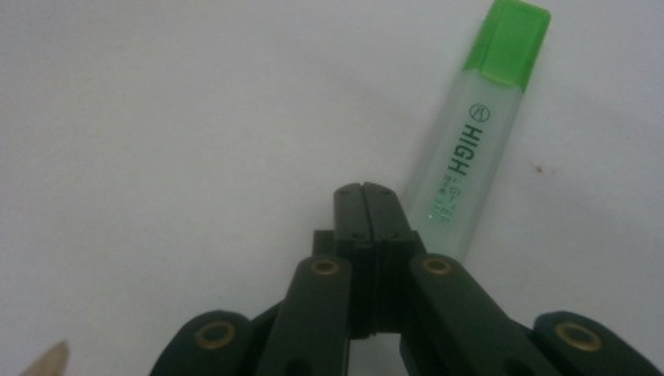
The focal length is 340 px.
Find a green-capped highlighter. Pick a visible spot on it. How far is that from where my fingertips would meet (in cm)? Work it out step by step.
Where the fingertips would meet: pixel (358, 207), depth ≈ 11.2 cm
Green-capped highlighter: pixel (448, 188), depth ≈ 12.7 cm
Ahead = object depth - fingertip depth = 12.7 - 11.2 = 1.5 cm
Right of the fingertips ≈ 3.5 cm
Down from the fingertips ≈ -0.6 cm
Distance = √(ahead² + right² + down²) = √(1.5² + 3.5² + (-0.6)²) = 3.9 cm
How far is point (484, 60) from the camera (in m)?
0.133
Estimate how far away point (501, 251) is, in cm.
12.3
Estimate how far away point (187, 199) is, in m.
0.129
